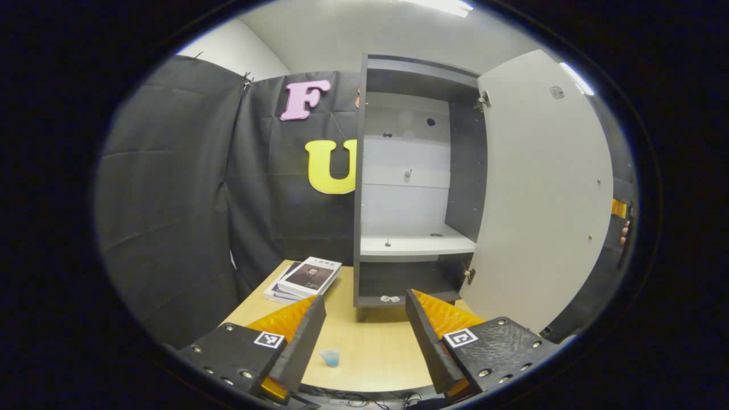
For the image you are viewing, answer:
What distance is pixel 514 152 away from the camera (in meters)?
0.320

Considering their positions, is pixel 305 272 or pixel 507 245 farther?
pixel 305 272

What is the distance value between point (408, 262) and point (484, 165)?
0.557m

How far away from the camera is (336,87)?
862 millimetres

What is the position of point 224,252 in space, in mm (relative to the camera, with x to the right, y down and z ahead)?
(-825, 295, 808)

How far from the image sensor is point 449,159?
708 mm

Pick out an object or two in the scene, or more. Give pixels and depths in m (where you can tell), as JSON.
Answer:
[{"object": "wooden table", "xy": [376, 336], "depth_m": 0.469}, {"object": "dark cabinet", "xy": [416, 171], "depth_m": 0.716}, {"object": "small blue-and-white tube", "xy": [330, 357]}]

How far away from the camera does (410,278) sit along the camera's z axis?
642mm

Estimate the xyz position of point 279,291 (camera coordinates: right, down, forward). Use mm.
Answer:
(-329, 365, 577)

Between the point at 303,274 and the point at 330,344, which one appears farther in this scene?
the point at 303,274

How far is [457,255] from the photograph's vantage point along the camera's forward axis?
0.608 metres

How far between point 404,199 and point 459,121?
17.79 inches

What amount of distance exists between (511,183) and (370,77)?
1.883ft

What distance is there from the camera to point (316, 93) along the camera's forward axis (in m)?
0.866

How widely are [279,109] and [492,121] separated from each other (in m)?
1.088

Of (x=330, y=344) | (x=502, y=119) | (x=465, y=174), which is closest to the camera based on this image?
(x=502, y=119)

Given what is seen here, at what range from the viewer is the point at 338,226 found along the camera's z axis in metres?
0.971

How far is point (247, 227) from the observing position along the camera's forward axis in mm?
929
